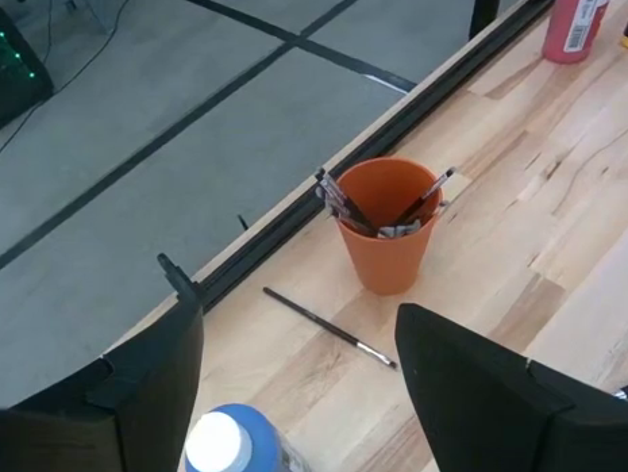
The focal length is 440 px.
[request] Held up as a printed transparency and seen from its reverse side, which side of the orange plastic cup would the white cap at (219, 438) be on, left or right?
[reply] right
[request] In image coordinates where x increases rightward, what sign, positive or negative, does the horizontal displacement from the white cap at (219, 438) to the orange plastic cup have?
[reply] positive
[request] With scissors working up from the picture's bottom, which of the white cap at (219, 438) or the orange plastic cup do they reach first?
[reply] the white cap
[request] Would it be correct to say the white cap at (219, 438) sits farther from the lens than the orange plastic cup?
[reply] no
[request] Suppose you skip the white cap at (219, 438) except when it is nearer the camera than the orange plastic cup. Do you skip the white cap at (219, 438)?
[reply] no
